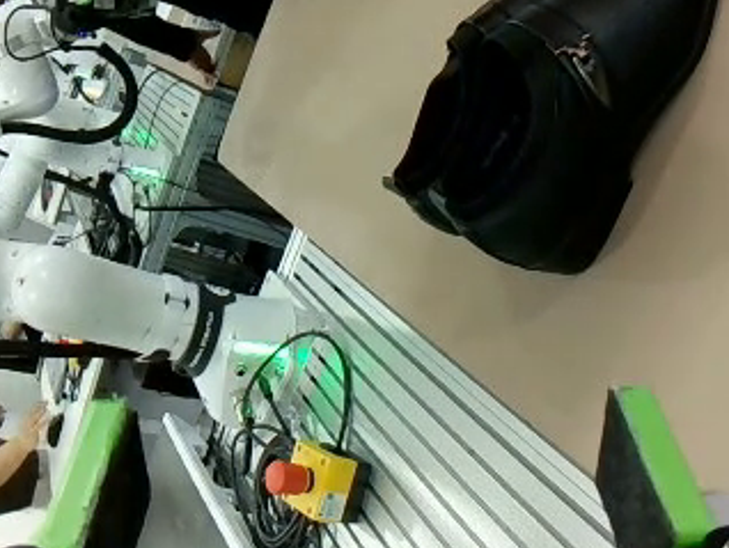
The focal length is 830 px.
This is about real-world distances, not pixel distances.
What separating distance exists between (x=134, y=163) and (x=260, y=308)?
4.933 feet

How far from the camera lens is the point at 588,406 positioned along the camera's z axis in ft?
1.551

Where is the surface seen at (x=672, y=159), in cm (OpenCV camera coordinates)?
(18.1, -6.4, 45.8)

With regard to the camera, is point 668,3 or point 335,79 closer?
point 668,3

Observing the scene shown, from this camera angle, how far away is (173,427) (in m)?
1.354

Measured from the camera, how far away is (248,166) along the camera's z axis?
1119mm

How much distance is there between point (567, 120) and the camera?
1.454 feet

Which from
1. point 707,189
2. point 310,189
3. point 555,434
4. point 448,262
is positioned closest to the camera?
point 707,189

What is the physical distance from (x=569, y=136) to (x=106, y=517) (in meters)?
0.378

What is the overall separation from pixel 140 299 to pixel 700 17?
2.659ft

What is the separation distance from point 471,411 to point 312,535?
0.313 meters

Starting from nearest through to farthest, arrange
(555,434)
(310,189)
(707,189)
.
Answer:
(707,189) → (555,434) → (310,189)

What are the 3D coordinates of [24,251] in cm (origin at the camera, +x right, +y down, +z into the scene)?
(-44.2, -2.4, 101.6)

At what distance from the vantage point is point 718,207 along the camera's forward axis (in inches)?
16.56

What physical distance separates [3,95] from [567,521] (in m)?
1.005

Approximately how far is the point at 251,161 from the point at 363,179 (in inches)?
13.81

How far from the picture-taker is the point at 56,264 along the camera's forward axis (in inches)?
39.45

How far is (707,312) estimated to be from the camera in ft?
1.351

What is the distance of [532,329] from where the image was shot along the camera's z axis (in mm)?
534

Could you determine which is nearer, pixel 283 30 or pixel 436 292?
pixel 436 292

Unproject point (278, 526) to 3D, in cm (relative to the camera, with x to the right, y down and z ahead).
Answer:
(-10.9, 32.7, 103.5)

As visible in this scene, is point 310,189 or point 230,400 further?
point 230,400

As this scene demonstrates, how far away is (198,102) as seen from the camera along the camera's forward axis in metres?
2.122
